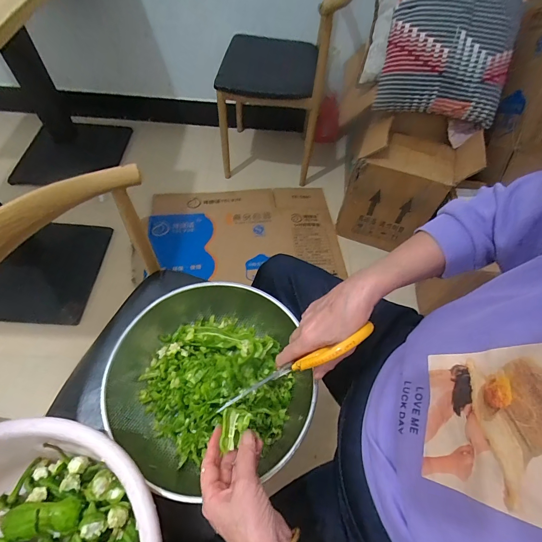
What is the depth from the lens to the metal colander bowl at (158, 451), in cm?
52.5
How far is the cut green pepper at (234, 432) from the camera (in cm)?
38.0
